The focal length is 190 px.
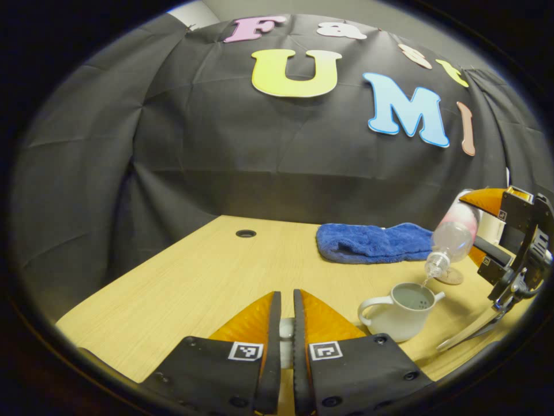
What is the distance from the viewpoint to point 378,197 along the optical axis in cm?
58.8

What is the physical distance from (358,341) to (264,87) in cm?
73.4

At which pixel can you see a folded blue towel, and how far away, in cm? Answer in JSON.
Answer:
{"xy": [372, 241], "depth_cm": 40.5}

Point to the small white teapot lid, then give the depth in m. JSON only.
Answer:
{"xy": [287, 331], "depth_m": 0.082}

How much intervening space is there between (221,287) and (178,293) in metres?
0.073

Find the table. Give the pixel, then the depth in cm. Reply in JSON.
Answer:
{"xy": [192, 289], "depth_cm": 24.5}

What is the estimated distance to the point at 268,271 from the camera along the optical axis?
332 mm

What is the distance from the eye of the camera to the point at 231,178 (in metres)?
0.620

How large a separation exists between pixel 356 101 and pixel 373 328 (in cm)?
72.8

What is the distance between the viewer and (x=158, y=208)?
0.641 m

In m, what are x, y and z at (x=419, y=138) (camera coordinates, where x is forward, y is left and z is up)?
(0.507, -0.541, 0.309)

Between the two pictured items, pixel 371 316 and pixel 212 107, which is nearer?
pixel 371 316

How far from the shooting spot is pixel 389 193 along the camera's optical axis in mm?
577

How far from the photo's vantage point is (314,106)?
1.784 feet

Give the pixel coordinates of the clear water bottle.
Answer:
(452, 231)

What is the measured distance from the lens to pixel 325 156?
0.578 meters

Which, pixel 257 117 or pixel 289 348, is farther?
pixel 257 117

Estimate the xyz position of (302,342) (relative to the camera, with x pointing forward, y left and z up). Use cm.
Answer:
(6.7, -1.1, -7.4)

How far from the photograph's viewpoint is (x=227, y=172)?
0.612m

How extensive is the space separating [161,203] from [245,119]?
0.480 meters

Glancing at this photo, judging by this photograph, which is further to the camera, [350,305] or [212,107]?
[212,107]
